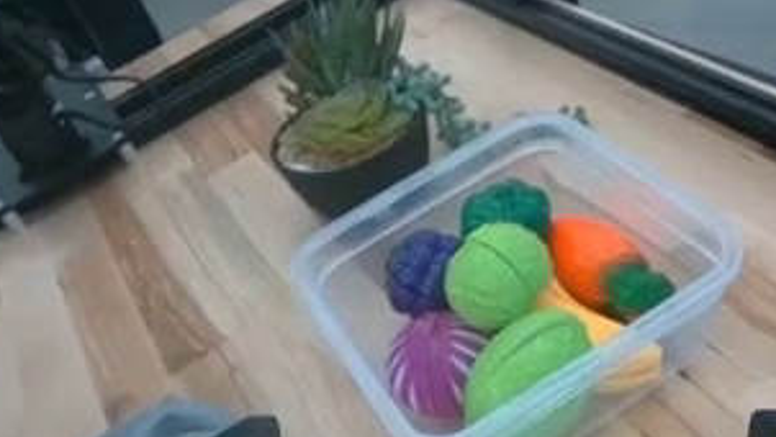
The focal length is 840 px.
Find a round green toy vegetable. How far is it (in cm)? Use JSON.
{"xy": [512, 201], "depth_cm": 43.3}
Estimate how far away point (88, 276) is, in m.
0.60
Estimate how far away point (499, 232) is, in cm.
38.6
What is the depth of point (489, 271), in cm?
37.5
